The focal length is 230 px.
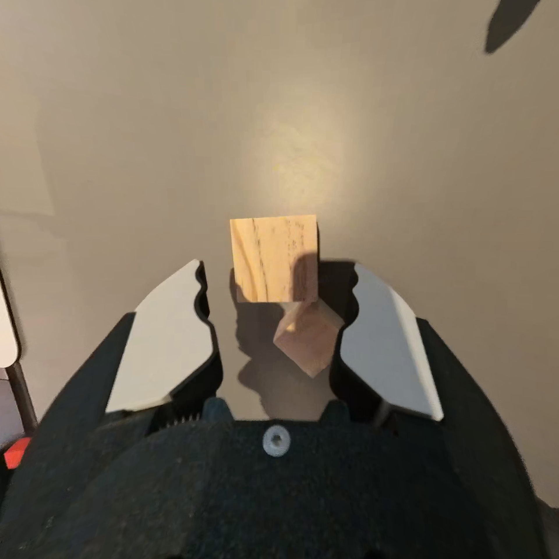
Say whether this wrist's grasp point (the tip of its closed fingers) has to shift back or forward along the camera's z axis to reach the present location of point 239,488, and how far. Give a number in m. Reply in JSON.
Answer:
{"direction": "back", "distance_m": 0.101}

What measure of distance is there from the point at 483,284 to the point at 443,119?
11.8 centimetres

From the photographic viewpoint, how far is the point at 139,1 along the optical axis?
16.3 centimetres

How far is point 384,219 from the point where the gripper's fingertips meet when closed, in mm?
89

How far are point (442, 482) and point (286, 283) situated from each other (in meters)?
0.107

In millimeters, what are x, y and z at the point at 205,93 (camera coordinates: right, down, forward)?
(-53, -135, 170)

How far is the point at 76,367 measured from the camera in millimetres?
245

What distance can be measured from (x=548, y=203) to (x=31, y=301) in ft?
1.435

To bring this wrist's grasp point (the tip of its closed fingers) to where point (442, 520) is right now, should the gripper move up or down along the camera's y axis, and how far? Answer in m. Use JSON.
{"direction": "down", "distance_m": 0.051}

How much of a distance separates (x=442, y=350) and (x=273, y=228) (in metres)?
0.097

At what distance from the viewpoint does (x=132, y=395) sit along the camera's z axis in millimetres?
61

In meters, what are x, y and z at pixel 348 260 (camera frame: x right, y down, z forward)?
(0.054, -0.015, 0.182)

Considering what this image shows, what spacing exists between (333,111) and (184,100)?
0.109 meters

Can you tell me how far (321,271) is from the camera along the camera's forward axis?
187 millimetres

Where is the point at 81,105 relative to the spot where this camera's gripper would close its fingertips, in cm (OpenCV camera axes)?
(-15.5, -12.7, 4.1)

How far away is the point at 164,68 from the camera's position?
0.170 m

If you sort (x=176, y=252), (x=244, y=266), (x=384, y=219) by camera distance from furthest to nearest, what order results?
(x=176, y=252) → (x=384, y=219) → (x=244, y=266)

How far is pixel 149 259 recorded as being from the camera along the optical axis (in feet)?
0.676

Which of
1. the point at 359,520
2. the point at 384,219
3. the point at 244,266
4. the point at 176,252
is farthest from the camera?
the point at 176,252

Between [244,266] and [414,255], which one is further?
[414,255]

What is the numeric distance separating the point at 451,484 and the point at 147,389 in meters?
0.070

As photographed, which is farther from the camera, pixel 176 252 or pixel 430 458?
pixel 176 252

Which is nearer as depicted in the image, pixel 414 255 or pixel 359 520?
pixel 359 520

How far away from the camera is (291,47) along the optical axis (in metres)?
0.157

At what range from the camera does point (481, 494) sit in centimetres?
4.6

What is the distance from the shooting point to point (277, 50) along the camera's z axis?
0.519 feet

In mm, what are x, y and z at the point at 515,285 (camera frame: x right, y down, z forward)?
(170, 4, 169)
